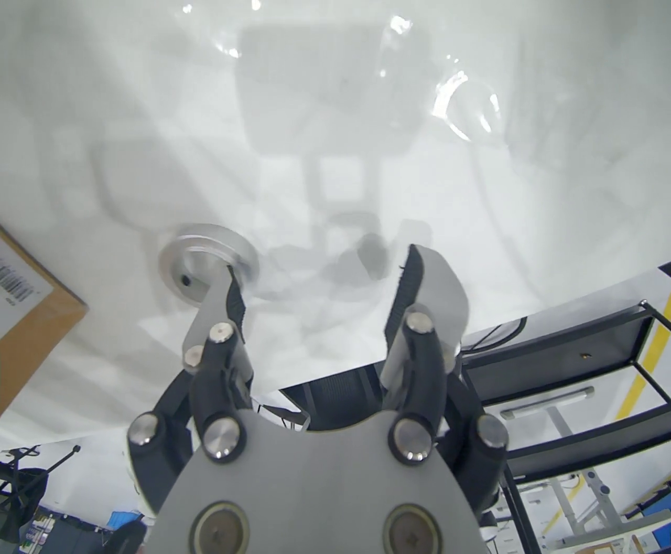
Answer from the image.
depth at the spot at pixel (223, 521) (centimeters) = 4.6
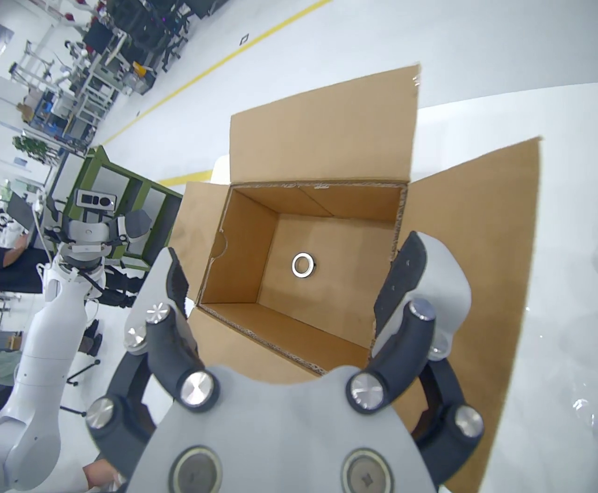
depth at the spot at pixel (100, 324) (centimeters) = 248.2
